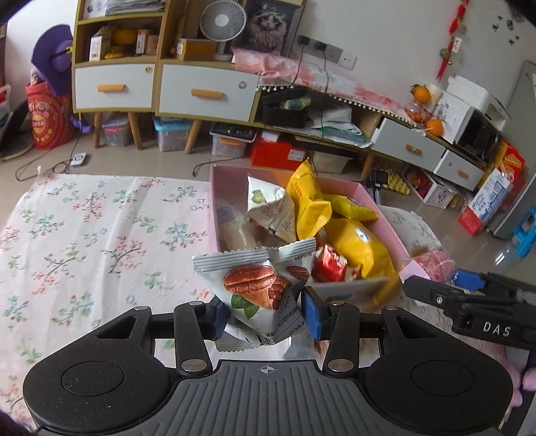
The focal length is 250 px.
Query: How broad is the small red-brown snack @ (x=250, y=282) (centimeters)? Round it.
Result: 2 centimetres
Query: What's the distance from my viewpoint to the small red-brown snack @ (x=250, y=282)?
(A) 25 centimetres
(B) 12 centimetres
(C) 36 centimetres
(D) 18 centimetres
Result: (B)
